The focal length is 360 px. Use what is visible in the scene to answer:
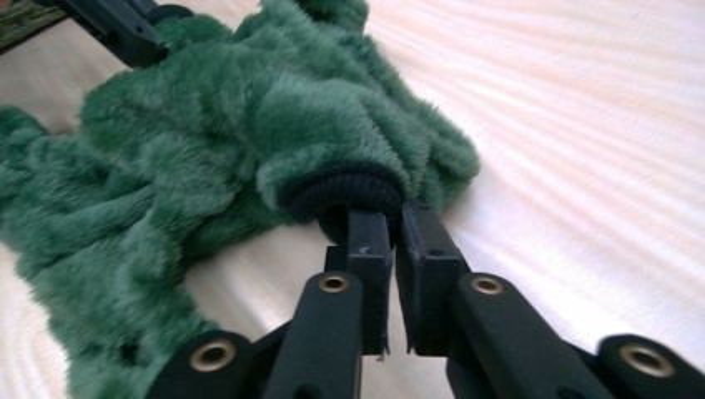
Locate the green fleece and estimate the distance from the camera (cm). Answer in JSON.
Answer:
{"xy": [233, 125], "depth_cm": 12.3}

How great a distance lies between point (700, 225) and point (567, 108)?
0.232 feet

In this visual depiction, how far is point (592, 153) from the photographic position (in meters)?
0.159

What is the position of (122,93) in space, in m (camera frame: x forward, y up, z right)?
(0.125, 0.037, -0.080)

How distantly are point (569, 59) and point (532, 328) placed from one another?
0.183 m

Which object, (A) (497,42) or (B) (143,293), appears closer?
(B) (143,293)

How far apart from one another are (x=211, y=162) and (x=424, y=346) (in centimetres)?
9.8

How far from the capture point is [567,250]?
13.9 centimetres

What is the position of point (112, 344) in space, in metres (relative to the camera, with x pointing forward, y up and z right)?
(0.107, -0.043, -0.071)

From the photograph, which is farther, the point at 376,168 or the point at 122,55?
the point at 122,55

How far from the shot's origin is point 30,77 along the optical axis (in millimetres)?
254

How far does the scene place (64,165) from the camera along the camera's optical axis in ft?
0.504

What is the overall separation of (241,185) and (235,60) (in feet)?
0.153

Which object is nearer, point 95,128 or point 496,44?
point 95,128

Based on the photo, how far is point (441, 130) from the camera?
0.153 meters

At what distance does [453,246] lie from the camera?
78 mm

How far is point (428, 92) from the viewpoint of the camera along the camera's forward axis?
0.627ft

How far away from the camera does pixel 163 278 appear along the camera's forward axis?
0.383 ft
